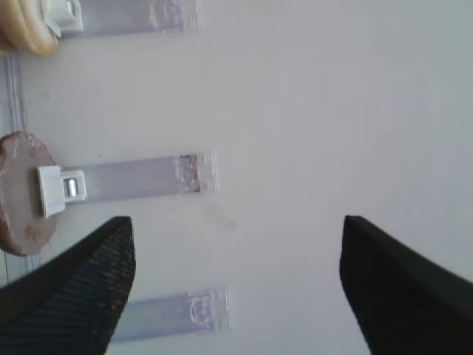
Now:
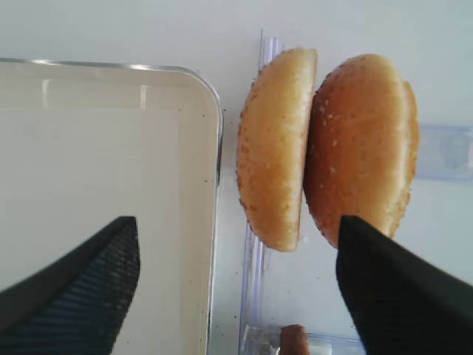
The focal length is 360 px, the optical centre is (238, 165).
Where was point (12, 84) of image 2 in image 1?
out of view
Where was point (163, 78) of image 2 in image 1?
out of view
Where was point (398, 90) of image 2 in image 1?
out of view
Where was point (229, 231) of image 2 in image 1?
out of view
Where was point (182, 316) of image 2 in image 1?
out of view
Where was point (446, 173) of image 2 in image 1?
[134, 28]
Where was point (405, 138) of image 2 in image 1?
out of view
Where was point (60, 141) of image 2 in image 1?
out of view
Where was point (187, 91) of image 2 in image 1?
out of view
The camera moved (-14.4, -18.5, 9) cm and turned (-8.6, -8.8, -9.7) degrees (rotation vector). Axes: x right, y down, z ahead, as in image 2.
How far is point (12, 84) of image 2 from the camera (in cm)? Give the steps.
Same point in image 1: out of view, so can't triangulate
Depth by eye ~ 24.3 cm
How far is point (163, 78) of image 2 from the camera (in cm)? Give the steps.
Same point in image 1: out of view, so can't triangulate
Depth by eye ~ 22.8 cm
